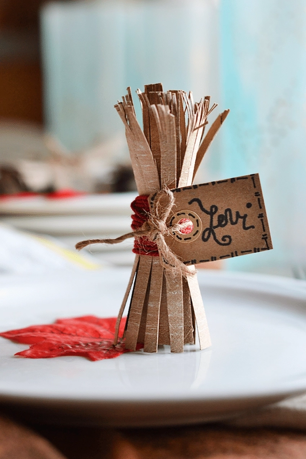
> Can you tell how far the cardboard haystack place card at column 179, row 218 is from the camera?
30.5 cm
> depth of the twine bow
30.0 cm
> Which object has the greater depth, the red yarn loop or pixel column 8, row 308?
pixel column 8, row 308
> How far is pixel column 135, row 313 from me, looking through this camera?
31.1 cm
